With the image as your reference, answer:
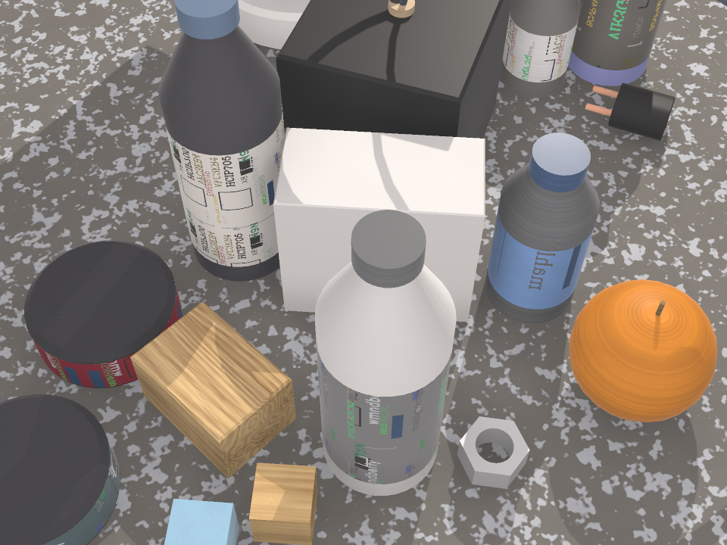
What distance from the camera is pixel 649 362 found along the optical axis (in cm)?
49.1

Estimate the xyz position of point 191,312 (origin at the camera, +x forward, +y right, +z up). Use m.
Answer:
(0.530, -0.094, -0.022)

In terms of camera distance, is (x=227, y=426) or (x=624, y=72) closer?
(x=227, y=426)

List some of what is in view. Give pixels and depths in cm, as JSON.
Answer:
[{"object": "cube", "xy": [284, 503], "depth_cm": 48.1}]

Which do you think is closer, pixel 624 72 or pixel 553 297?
pixel 553 297

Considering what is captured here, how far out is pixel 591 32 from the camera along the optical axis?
2.211 feet

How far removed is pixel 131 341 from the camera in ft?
1.74

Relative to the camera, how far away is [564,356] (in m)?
0.57

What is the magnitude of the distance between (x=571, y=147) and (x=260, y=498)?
0.24 m

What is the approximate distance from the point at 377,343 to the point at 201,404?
0.13 metres

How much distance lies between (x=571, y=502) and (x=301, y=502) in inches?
5.67

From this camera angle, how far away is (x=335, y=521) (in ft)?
1.67

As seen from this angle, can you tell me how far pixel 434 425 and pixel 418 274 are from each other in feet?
0.37

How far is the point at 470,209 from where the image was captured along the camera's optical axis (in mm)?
503

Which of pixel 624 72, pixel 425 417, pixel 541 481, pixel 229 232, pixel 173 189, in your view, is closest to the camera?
pixel 425 417

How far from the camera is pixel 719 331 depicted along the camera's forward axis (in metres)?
0.58

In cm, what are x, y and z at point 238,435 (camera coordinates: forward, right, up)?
(49.8, -6.4, -8.3)

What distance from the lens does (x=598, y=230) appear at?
24.53 inches
